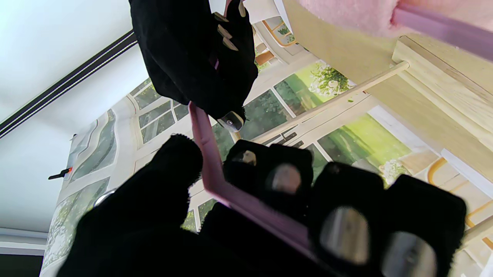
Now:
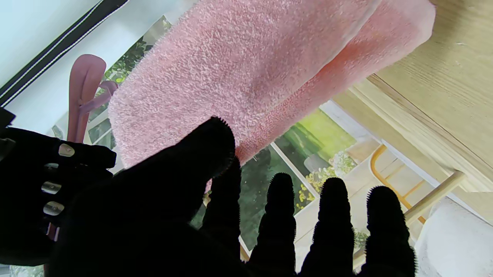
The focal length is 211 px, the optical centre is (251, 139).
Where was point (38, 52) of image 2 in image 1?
[108, 41]
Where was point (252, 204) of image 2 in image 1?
hidden
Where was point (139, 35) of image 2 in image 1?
hidden
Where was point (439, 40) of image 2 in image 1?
out of view
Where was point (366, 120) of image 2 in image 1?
[428, 125]
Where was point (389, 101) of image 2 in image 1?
[469, 96]
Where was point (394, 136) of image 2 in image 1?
[465, 141]
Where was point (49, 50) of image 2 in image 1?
[117, 40]
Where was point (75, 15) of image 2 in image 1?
hidden
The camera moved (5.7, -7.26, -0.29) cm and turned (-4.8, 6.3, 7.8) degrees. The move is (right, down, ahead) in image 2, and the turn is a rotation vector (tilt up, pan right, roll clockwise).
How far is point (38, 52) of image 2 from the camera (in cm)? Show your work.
Match in image 1: (108, 41)
Lens distortion: too large to triangulate
Depth ~ 88.4 cm
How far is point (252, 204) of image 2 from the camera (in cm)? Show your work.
Match in image 1: hidden, so can't triangulate
Depth ~ 58.1 cm
